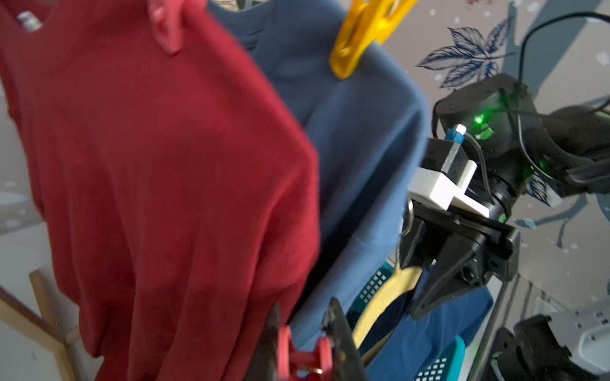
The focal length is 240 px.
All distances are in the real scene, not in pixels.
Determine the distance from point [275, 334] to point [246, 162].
The distance is about 5 centimeters.
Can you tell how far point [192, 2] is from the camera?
I'd estimate 8 centimeters.
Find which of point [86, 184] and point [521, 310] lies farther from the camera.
Probably point [521, 310].
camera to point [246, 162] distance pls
I'd say 9 centimeters.
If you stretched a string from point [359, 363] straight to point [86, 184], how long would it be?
About 23 centimeters apart.
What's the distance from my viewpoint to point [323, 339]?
Depth: 7 centimeters.
